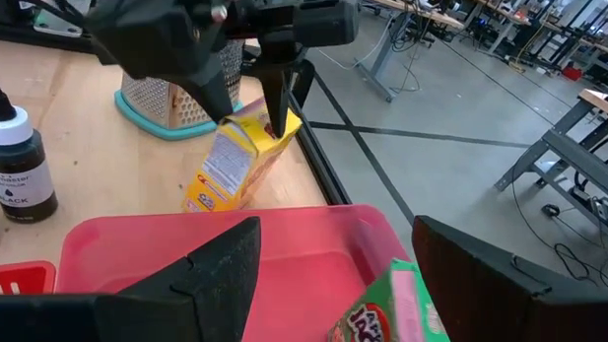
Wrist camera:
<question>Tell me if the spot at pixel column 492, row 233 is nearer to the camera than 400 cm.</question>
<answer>Yes.</answer>
